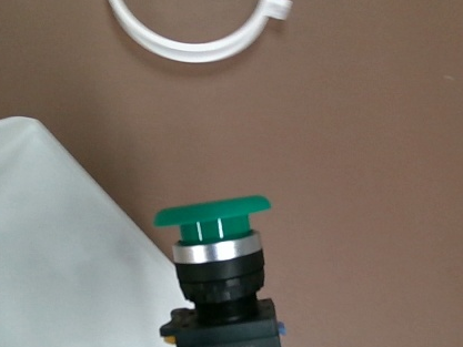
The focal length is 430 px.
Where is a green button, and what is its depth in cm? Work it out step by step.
Pixel: (220, 221)
Opposite edges: (210, 201), (216, 241)
Apparent span = sqrt((216 - 210)^2 + (241 - 201)^2) = 40 px
Physical span ≈ 1.2 cm
Depth = focal length * physical span / apparent span = 430 * 1.2 / 40 = 12.9 cm
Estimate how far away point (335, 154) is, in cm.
44.4
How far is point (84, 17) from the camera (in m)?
0.41
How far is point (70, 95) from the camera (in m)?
0.40
